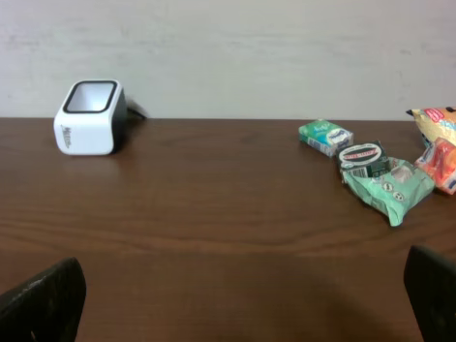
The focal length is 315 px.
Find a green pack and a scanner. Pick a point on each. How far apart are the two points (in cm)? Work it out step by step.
Green pack: pixel (326, 138), depth: about 50.3 cm
Scanner: pixel (90, 117), depth: about 45.8 cm
Gap in the image plane: about 35.9 cm
Depth gap = 50.3 - 45.8 = 4.5 cm
Distance = sqrt(gap in the image plane^2 + depth gap^2) = sqrt(35.9^2 + 4.5^2) = 36.2 cm
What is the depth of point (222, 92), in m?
0.59
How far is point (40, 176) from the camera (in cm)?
45.0
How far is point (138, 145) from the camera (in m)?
0.53
